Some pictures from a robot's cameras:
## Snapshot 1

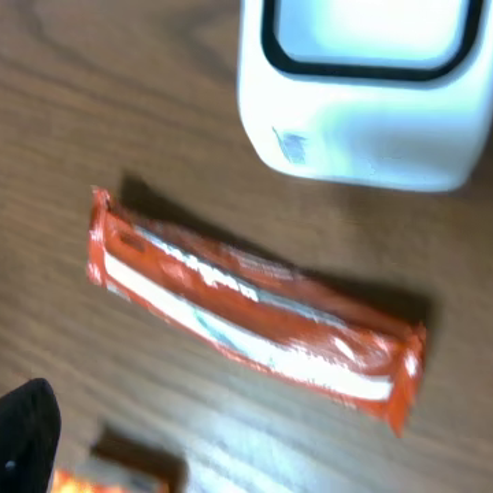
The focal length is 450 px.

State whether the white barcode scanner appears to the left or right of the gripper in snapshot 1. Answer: right
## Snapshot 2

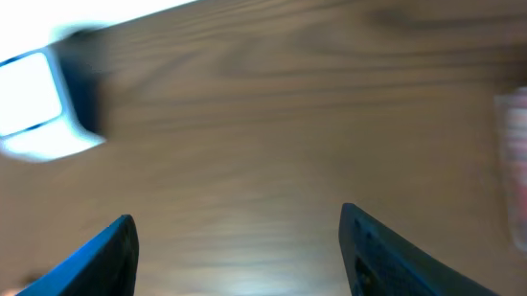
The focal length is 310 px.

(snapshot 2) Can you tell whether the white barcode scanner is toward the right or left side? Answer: left
